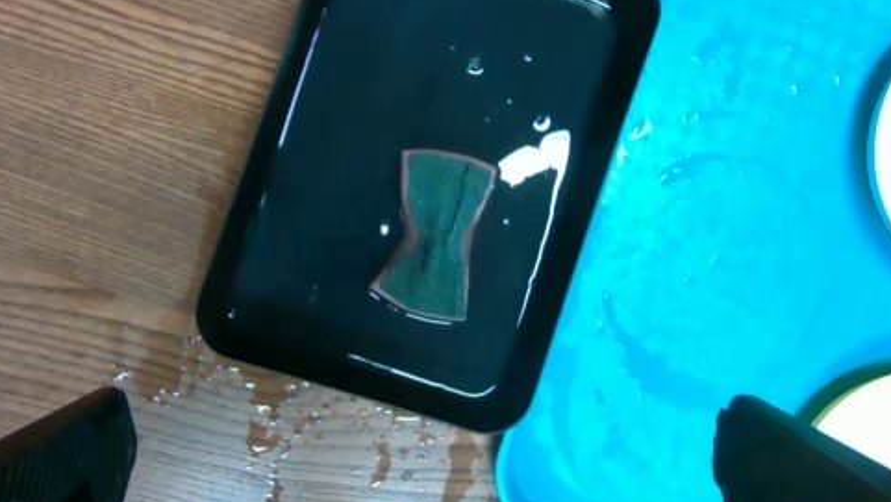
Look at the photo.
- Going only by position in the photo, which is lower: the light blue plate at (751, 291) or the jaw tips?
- The jaw tips.
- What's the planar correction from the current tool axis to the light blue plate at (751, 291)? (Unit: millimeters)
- 206 mm right, 142 mm down.
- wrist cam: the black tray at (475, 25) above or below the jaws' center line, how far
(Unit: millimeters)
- 13 mm up.
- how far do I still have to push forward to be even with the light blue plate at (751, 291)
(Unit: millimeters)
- About 248 mm.
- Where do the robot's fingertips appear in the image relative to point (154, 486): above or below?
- Above.
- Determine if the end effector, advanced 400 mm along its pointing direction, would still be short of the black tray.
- Nope.
